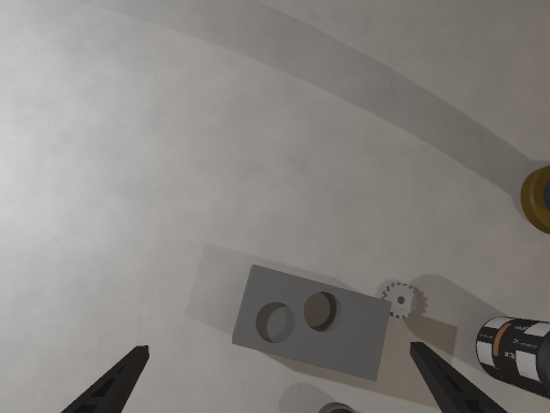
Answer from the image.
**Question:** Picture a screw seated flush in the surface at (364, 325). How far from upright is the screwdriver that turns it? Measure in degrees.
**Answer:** 0

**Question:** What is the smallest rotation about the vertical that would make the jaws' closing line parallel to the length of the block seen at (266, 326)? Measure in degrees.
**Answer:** 16

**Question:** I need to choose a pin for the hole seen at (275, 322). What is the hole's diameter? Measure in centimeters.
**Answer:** 4.1

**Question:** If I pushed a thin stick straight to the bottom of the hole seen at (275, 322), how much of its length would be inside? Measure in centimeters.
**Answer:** 0.9

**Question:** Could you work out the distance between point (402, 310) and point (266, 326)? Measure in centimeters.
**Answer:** 16.5

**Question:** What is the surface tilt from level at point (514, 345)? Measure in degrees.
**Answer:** 90

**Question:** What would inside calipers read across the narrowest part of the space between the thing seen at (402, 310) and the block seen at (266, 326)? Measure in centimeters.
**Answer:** 0.8

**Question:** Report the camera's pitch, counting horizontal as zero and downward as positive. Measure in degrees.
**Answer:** 78

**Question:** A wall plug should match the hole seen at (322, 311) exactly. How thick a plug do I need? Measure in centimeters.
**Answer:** 4.1

